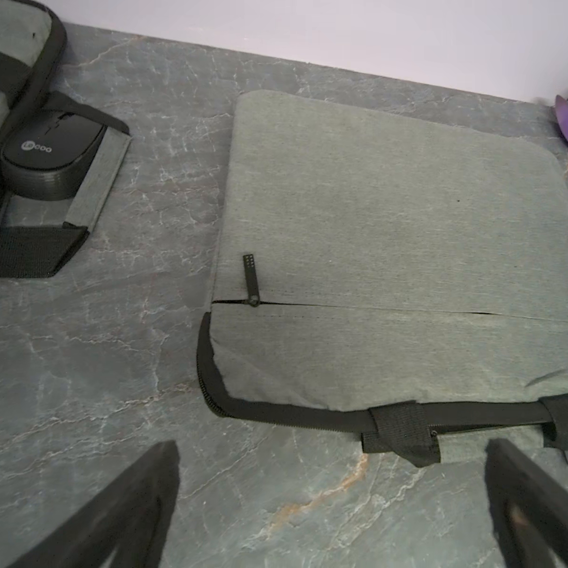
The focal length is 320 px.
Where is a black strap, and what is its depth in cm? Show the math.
Position in the image: (31, 251)
Edge pixels: (36, 226), (38, 277)
Span in the image = sqrt((38 - 36)^2 + (277 - 226)^2) = 51 px
Actual span: about 3.9 cm
Distance = focal length * actual span / span in the image = 320 * 3.9 / 51 = 24.5 cm
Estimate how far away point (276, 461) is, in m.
0.23
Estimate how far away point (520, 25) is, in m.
0.43
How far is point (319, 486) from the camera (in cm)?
22.9
